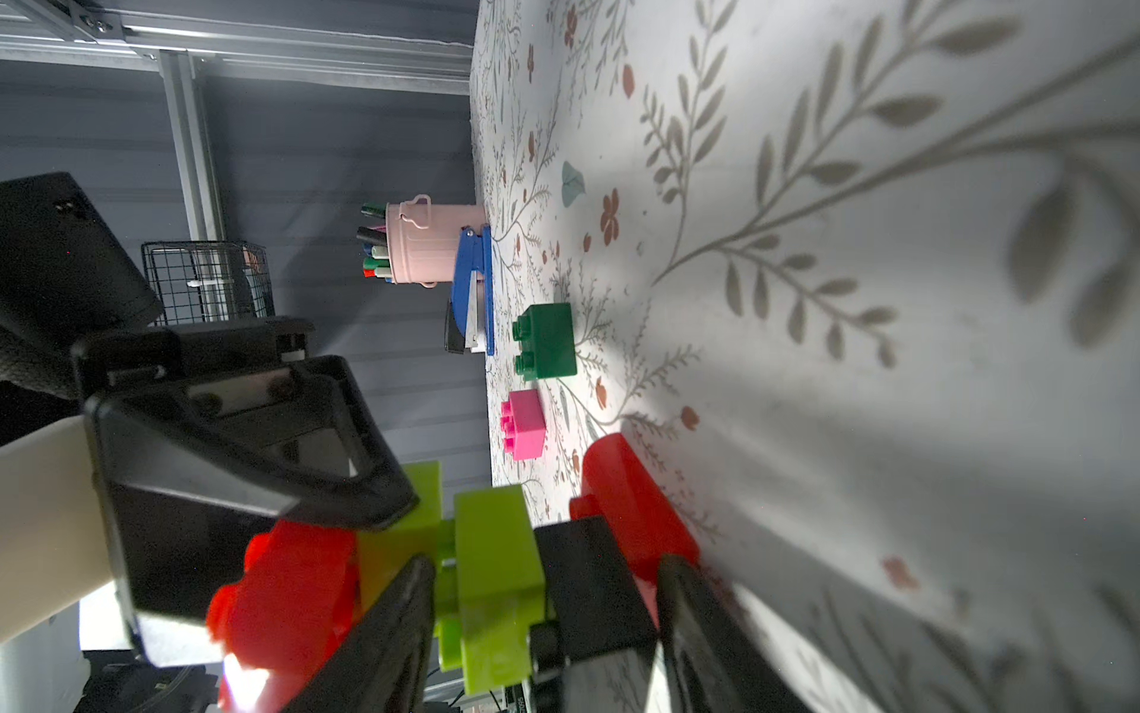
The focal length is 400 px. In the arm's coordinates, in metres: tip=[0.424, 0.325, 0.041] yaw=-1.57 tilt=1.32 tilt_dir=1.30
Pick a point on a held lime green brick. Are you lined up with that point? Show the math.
Held lime green brick: at (424, 490)
Going straight down, the gripper lands at: (554, 577)
Offset right in the image ~ -0.026 m
Offset up in the image ~ 0.011 m
Image right, in the arm's axes = (cos(yaw), sin(yaw)) = (cos(-1.57), sin(-1.57)) = (0.001, -1.000)
Image up, in the arm's axes = (-sin(yaw), cos(yaw)) = (1.000, 0.001)
Move = offset right * image right + offset up * image up = -0.026 * (0.001, -1.000) + 0.011 * (1.000, 0.001) = (0.011, 0.026) m
New position = tip + move = (0.424, 0.325) + (0.011, 0.026) = (0.435, 0.351) m
Distance to move = sqrt(0.011**2 + 0.026**2) = 0.028 m
Lined up (within 0.02 m)? 0.028 >= 0.02, so no
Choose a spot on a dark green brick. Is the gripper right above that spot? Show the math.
Dark green brick: at (544, 340)
Going straight down, the gripper lands at: (554, 577)
Offset right in the image ~ -0.092 m
Offset up in the image ~ 0.036 m
Image right, in the arm's axes = (cos(yaw), sin(yaw)) = (cos(-1.57), sin(-1.57)) = (0.001, -1.000)
Image up, in the arm's axes = (-sin(yaw), cos(yaw)) = (1.000, 0.001)
Move = offset right * image right + offset up * image up = -0.092 * (0.001, -1.000) + 0.036 * (1.000, 0.001) = (0.036, 0.092) m
New position = tip + move = (0.424, 0.325) + (0.036, 0.092) = (0.460, 0.417) m
Distance to move = sqrt(0.036**2 + 0.092**2) = 0.099 m
Lined up (within 0.02 m)? 0.099 >= 0.02, so no
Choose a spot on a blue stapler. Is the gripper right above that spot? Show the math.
Blue stapler: at (472, 296)
Going straight down, the gripper lands at: (554, 577)
Offset right in the image ~ -0.391 m
Offset up in the image ~ 0.032 m
Image right, in the arm's axes = (cos(yaw), sin(yaw)) = (cos(-1.57), sin(-1.57)) = (0.001, -1.000)
Image up, in the arm's axes = (-sin(yaw), cos(yaw)) = (1.000, 0.001)
Move = offset right * image right + offset up * image up = -0.391 * (0.001, -1.000) + 0.032 * (1.000, 0.001) = (0.032, 0.391) m
New position = tip + move = (0.424, 0.325) + (0.032, 0.391) = (0.456, 0.716) m
Distance to move = sqrt(0.032**2 + 0.391**2) = 0.392 m
Lined up (within 0.02 m)? 0.392 >= 0.02, so no
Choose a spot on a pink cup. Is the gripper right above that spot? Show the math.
Pink cup: at (431, 243)
Going straight down, the gripper lands at: (554, 577)
Offset right in the image ~ -0.423 m
Offset up in the image ~ 0.088 m
Image right, in the arm's axes = (cos(yaw), sin(yaw)) = (cos(-1.57), sin(-1.57)) = (0.001, -1.000)
Image up, in the arm's axes = (-sin(yaw), cos(yaw)) = (1.000, 0.001)
Move = offset right * image right + offset up * image up = -0.423 * (0.001, -1.000) + 0.088 * (1.000, 0.001) = (0.088, 0.423) m
New position = tip + move = (0.424, 0.325) + (0.088, 0.423) = (0.512, 0.748) m
Distance to move = sqrt(0.088**2 + 0.423**2) = 0.432 m
Lined up (within 0.02 m)? 0.432 >= 0.02, so no
